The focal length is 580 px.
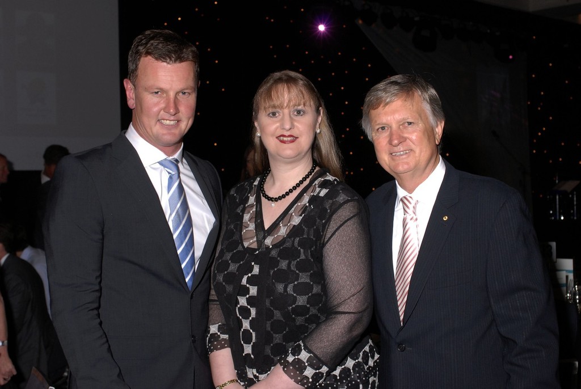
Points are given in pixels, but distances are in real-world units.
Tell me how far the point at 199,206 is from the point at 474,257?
106 centimetres

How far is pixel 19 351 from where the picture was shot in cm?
397

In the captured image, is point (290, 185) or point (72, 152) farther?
point (72, 152)

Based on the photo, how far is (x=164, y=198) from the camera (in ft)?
7.03

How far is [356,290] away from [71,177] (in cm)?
106

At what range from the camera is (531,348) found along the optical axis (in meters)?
1.79

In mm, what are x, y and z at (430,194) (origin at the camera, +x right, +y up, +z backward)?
(507, -1, -2082)

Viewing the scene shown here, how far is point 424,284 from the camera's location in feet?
6.33

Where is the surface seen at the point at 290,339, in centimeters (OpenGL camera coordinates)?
(0, -54, -213)

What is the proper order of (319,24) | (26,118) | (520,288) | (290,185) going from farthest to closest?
(319,24) > (26,118) > (290,185) > (520,288)

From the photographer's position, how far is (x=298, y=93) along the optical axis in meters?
2.32

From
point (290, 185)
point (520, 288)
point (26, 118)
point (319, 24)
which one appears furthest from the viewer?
point (319, 24)

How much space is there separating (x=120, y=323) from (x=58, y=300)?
8.7 inches

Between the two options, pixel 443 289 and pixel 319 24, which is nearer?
pixel 443 289

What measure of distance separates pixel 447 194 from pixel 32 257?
3706mm

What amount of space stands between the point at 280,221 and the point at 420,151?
1.94 ft

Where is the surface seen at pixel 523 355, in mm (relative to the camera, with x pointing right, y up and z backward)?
(732, -504, -1808)

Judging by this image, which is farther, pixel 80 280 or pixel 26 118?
pixel 26 118

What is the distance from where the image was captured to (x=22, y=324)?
157 inches

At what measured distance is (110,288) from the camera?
77.9 inches

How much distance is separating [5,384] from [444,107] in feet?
22.7

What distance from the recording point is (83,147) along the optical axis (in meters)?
5.69

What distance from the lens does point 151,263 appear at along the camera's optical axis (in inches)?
79.0
